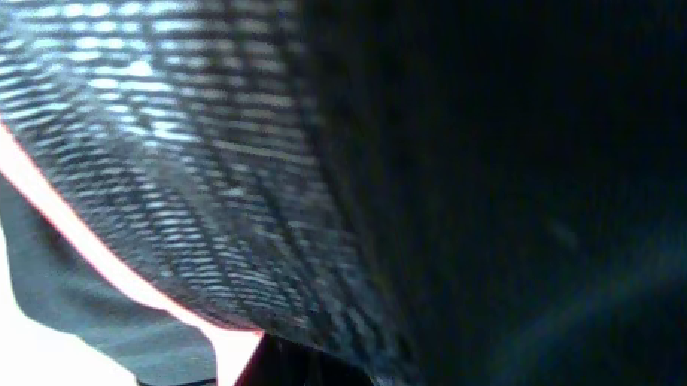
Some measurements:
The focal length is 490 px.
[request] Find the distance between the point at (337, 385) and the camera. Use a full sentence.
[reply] The point at (337, 385) sits 2.6 inches from the camera.
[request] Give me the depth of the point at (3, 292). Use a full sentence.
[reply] The camera depth at the point at (3, 292) is 7.5 inches.
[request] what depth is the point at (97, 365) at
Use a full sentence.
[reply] The point at (97, 365) has a depth from the camera of 8.6 inches.
